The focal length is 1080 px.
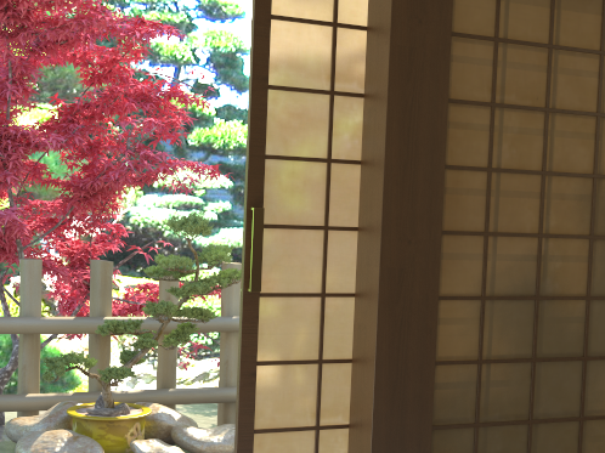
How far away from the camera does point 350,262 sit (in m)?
4.05

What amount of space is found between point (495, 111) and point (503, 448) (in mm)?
1334

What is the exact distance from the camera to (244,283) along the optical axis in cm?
387

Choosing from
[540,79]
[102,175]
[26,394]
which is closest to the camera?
[540,79]

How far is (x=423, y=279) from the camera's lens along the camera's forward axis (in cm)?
395

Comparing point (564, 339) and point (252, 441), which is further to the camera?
point (564, 339)

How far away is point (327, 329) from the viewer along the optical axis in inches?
158

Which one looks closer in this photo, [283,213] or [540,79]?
[283,213]

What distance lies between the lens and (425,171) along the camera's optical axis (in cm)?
393

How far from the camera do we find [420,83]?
3905 mm

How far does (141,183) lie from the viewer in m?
6.90

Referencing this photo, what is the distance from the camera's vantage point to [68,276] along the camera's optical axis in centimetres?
699

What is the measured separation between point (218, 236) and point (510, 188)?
6.28 metres

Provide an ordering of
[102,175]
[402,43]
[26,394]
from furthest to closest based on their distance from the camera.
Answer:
[102,175] → [26,394] → [402,43]

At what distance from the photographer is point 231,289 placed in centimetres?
661

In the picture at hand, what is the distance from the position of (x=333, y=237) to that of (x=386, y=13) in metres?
0.84

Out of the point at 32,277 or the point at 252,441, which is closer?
the point at 252,441

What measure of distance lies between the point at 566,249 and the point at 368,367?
100 cm

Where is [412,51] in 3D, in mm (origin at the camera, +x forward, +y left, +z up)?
(3886, -398, 631)

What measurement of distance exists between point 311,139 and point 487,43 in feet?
2.60

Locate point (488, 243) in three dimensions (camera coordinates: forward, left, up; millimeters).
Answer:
(4164, -726, -66)

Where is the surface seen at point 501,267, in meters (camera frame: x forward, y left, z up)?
(4.19, -0.78, -0.16)

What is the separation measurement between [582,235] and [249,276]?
1.41 m
